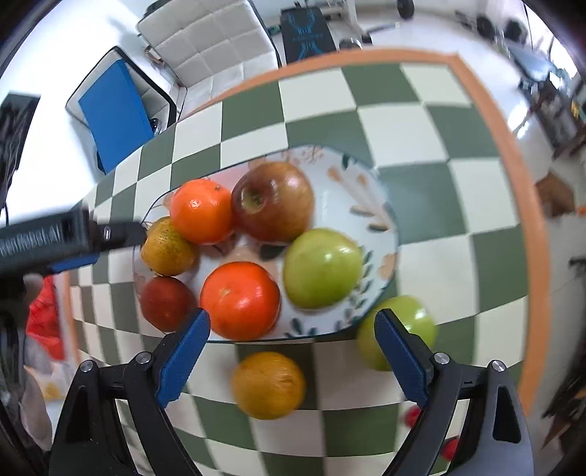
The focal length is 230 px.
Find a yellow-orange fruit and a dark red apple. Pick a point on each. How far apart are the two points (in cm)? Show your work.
Yellow-orange fruit: at (167, 249), depth ≈ 17.5 cm
Dark red apple: at (275, 201), depth ≈ 14.4 cm
Difference across the image ≈ 10.2 cm
Depth difference = 17.5 - 14.4 = 3.1 cm
Straight-line distance = √(difference across the image² + depth difference²) = √(10.2² + 3.1²) = 10.7 cm
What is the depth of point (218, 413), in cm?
20.5
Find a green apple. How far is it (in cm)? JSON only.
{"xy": [417, 318], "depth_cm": 12.9}
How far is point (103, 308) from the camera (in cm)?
27.9
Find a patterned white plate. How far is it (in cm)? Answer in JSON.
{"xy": [370, 205], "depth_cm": 16.9}
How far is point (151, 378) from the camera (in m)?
0.061
